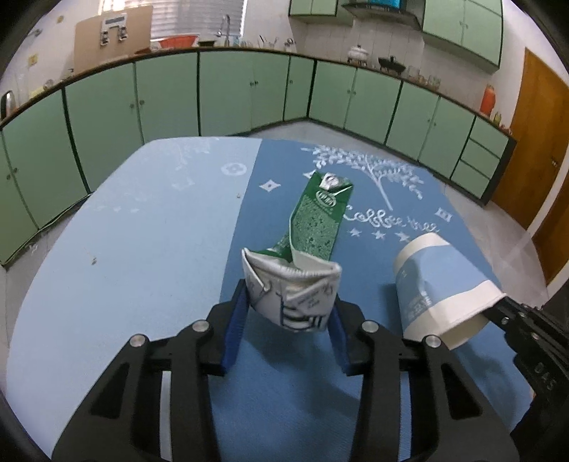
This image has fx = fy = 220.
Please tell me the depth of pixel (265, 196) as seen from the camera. It's about 22.9 centimeters away.
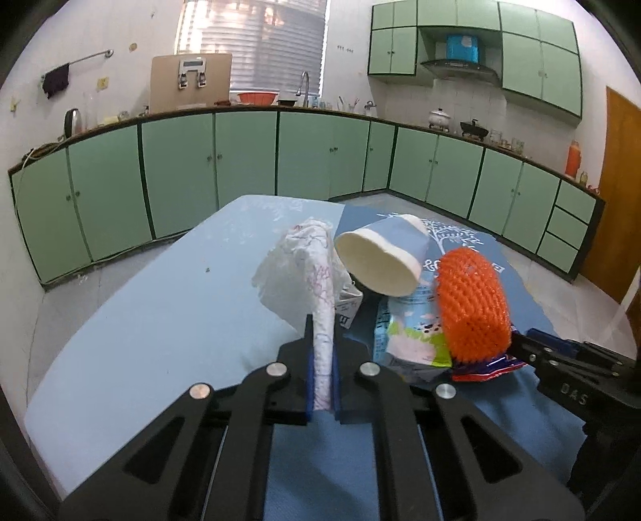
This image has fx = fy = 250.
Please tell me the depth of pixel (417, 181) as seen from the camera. It's about 224.3 centimeters away.
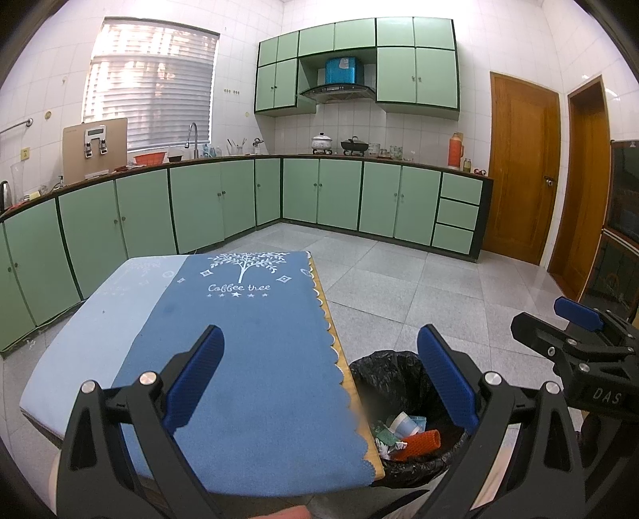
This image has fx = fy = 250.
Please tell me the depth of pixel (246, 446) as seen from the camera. It's about 18.9 centimeters away.
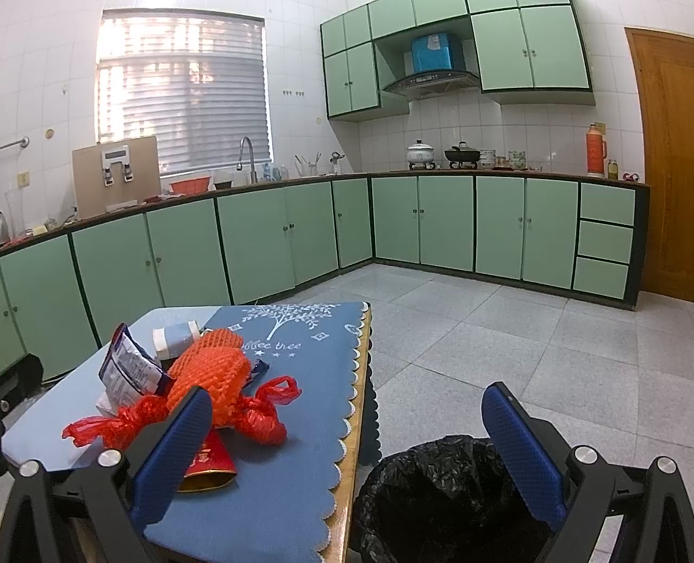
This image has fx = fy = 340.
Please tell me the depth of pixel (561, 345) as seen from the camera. It's about 133.8 centimeters away.
